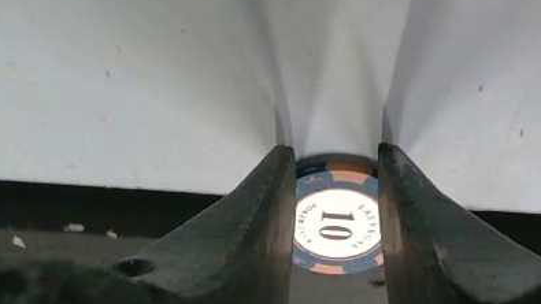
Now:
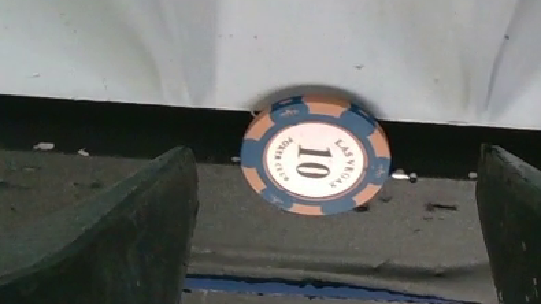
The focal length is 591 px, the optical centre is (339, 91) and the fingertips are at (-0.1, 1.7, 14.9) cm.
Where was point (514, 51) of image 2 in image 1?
[525, 146]
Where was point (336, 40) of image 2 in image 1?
[360, 124]
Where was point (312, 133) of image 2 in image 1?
[335, 198]
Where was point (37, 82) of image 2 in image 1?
[70, 172]
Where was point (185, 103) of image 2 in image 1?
[217, 186]
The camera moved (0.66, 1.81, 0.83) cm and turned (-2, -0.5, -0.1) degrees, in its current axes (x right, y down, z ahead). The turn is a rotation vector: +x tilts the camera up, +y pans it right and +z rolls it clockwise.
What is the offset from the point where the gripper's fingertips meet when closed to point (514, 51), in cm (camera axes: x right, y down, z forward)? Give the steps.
Match in image 1: (525, 146)
Lens distortion: small
Without the rotation = (525, 146) rotated by (2, 0.5, 0.1) degrees = (530, 126)
Disparity in y = 126 − 51 = 75 px
Pixels from centre = 126 − 91 = 35 px
Depth = (focal length × move down − pixels from centre × move ahead) / disparity = (591 × 1.81 − 35 × 0.83) / 75 = (1069.71 − 29.05) / 75 = 1040.66 / 75 = 13.9 cm
Right of the camera = (x − centre x) × depth / focal length = (514 − 339) × 13.9 / 591 = 4.1 cm
Down from the camera = (y − centre y) × depth / focal length = (51 − 91) × 13.9 / 591 = -0.9 cm
From the fingertips = (right, down, depth) − fingertips = (4.1, -0.9, 13.9) − (-0.1, 1.7, 14.9) = (4.2, -2.6, -1.0) cm
Between the fingers? no
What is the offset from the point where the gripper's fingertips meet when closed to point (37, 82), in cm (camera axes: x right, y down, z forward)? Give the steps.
Match in image 1: (70, 172)
Lens distortion: small
Without the rotation = (70, 172) rotated by (2, 0.5, 0.1) degrees = (77, 150)
Disparity in y = 150 − 82 = 68 px
Pixels from centre = 150 − 91 = 59 px
Depth = (focal length × move down − pixels from centre × move ahead) / disparity = (591 × 1.81 − 59 × 0.83) / 68 = (1069.71 − 48.97) / 68 = 1020.74 / 68 = 15.0 cm
Right of the camera = (x − centre x) × depth / focal length = (37 − 339) × 15.0 / 591 = -7.7 cm
Down from the camera = (y − centre y) × depth / focal length = (82 − 91) × 15.0 / 591 = -0.2 cm
From the fingertips = (right, down, depth) − fingertips = (-7.7, -0.2, 15.0) − (-0.1, 1.7, 14.9) = (-7.6, -1.9, 0.1) cm
Between the fingers? no
